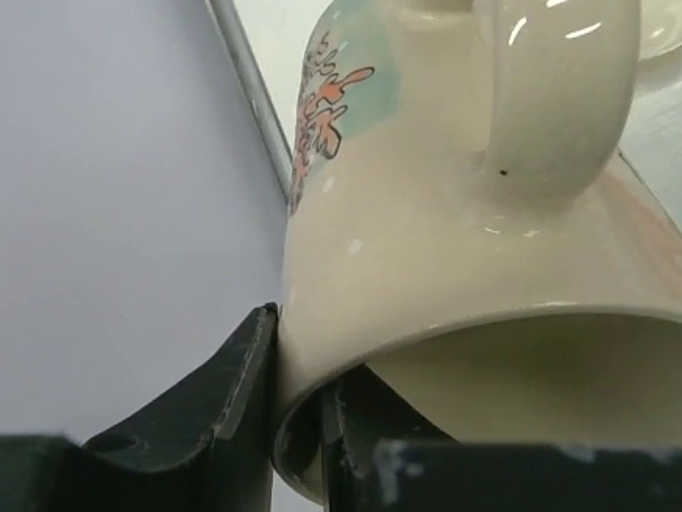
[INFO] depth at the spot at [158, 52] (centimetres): 52.3
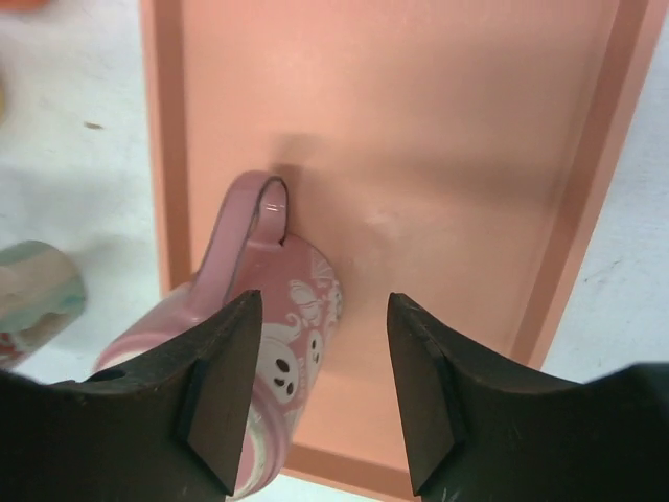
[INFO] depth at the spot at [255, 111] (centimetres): 22.6
